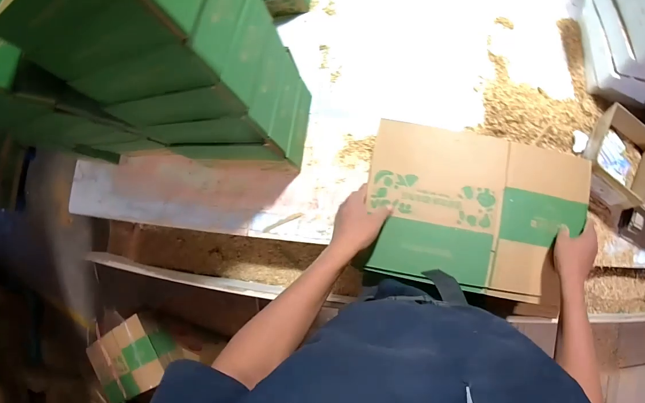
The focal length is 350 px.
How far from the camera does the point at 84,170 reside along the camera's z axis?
3.033 feet

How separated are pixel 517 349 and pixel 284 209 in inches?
23.14

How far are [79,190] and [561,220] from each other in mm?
1271

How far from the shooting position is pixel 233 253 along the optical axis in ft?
3.09

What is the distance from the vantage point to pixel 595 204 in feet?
2.05

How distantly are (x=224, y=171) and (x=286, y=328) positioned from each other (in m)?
0.50

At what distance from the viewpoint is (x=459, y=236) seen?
2.810 ft

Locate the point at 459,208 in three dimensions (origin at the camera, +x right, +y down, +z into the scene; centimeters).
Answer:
(24.0, 1.1, 58.9)

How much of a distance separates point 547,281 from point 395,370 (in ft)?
1.52

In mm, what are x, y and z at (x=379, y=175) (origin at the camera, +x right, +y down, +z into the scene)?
(103, -47, 632)

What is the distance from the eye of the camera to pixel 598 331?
100.8cm

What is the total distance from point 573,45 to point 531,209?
0.48 metres

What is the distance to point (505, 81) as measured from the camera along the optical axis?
698 mm

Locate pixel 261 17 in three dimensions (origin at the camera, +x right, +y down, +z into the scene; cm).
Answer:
(-10.6, -29.5, 50.8)

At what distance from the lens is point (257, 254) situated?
36.46 inches

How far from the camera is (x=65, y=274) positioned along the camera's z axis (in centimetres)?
173.9

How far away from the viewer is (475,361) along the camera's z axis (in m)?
0.23

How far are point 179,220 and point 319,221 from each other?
36.6cm

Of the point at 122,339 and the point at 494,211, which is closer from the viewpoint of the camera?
the point at 494,211
